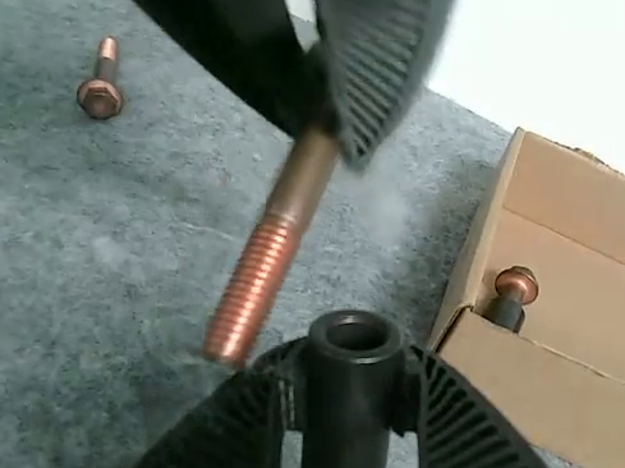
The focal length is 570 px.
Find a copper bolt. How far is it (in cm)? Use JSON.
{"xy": [272, 244], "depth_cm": 10.7}
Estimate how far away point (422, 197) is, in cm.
32.7
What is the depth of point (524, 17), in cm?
38.6
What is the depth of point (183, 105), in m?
0.32
